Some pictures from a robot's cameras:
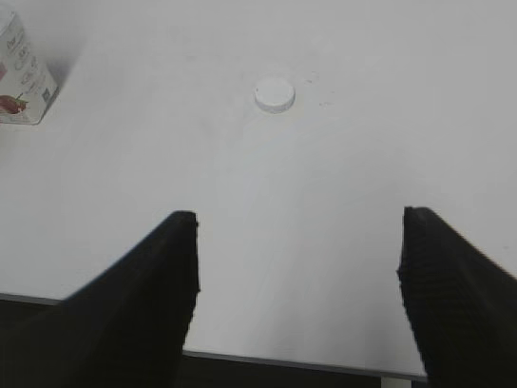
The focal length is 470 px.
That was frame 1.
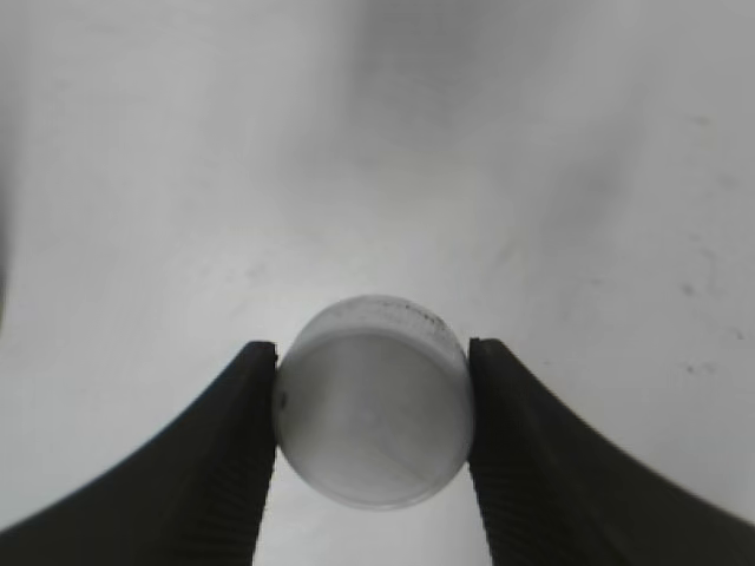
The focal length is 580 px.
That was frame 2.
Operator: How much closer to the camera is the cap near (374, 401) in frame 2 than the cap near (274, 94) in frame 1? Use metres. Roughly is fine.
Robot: 0.36 metres.
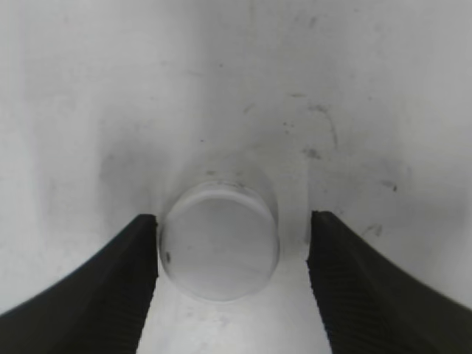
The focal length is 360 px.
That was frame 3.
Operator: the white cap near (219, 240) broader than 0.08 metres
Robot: No.
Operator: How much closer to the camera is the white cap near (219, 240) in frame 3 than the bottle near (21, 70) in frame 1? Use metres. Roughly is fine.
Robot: 0.28 metres.
